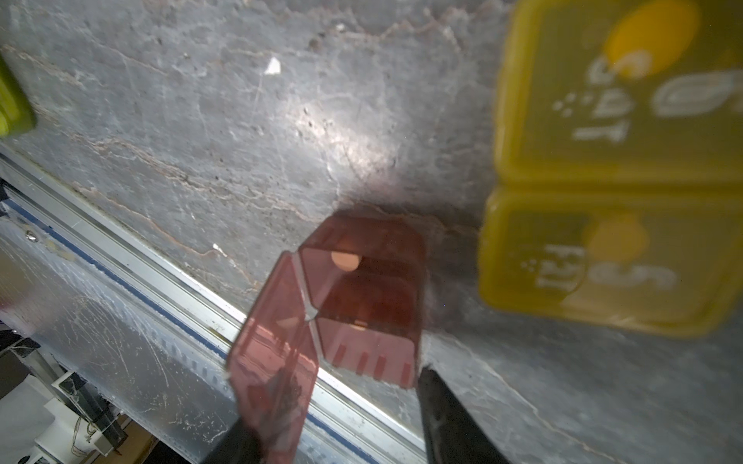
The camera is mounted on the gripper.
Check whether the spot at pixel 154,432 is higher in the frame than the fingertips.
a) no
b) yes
a) no
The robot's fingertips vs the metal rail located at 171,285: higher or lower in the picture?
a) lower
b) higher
a) lower
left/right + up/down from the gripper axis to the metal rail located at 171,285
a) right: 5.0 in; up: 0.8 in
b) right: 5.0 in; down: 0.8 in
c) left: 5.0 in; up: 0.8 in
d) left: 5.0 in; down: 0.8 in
d) left: 5.0 in; down: 0.8 in
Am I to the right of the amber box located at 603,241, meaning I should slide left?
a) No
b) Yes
a) No
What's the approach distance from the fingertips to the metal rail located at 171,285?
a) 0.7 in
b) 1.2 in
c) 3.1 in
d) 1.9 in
c) 3.1 in
